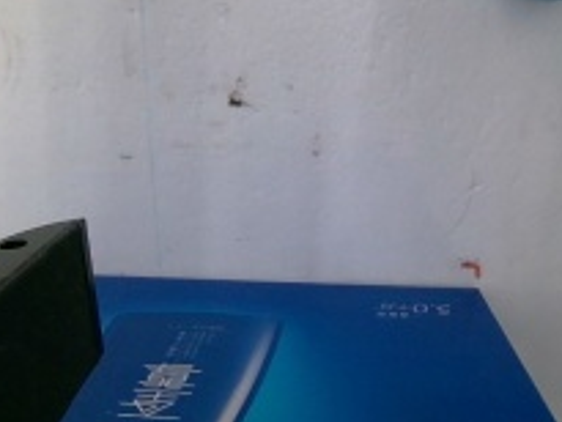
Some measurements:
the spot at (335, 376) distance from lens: 0.199 m
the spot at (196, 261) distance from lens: 0.290 m
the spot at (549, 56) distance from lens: 0.254 m
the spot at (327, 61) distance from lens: 0.263 m
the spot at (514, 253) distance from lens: 0.276 m
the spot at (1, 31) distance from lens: 0.274 m
